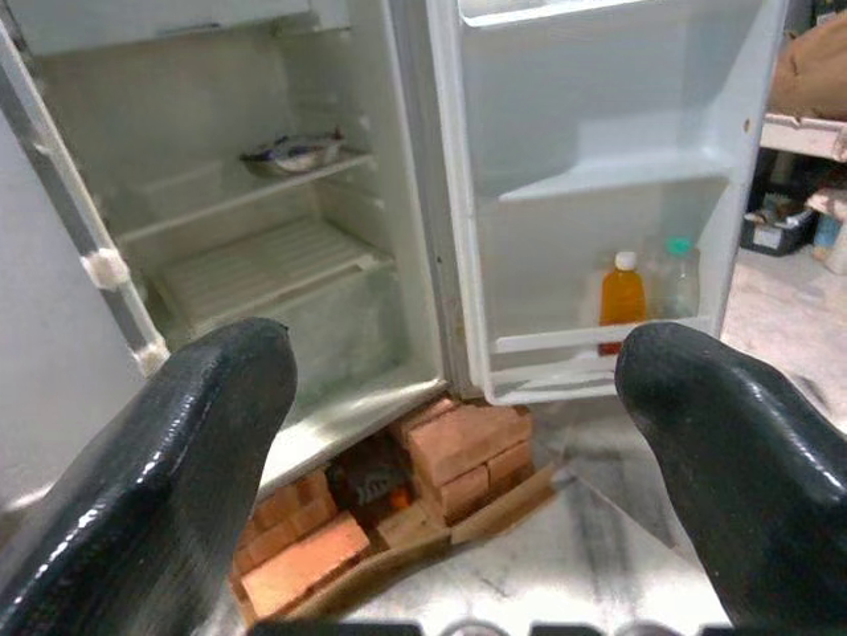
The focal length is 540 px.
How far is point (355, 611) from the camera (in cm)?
88.2
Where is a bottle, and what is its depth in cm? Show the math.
Pixel: (680, 285)
Opposite edges: (664, 276), (698, 281)
Span in the image = sqrt((698 - 664)**2 + (281 - 276)**2) = 34 px
True span ~ 4.7 cm
Distance from the camera = focal length * true span / span in the image = 540 * 4.7 / 34 = 74.6 cm
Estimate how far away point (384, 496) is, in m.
1.051
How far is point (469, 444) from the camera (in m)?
0.908
